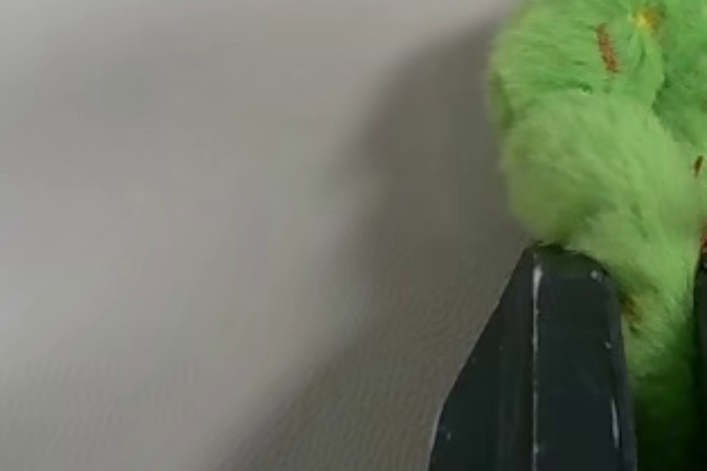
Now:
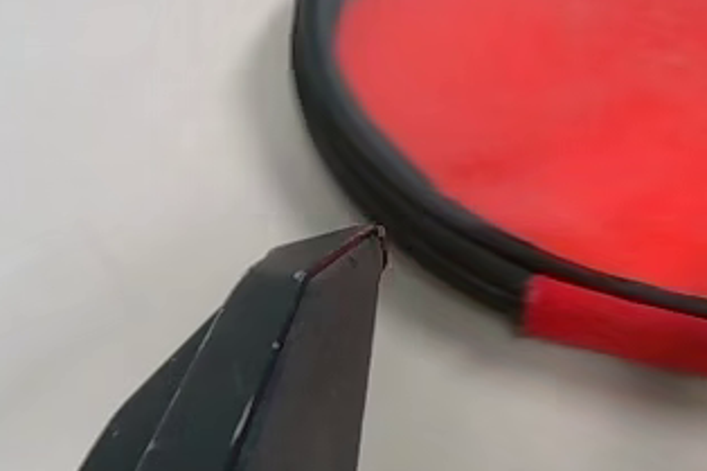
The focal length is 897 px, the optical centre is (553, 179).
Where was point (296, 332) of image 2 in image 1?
on the gripper
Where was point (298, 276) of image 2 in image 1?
on the gripper
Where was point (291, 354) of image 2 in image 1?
on the gripper
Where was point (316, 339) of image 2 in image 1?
on the gripper
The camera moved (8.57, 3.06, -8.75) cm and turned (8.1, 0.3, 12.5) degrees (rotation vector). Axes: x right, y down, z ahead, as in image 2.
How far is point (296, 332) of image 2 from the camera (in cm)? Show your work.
Match in image 1: it moves with the camera, so can't triangulate
Estimated depth ≈ 7.2 cm
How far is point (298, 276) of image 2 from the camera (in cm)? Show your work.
Match in image 1: it moves with the camera, so can't triangulate
Estimated depth ≈ 7.9 cm
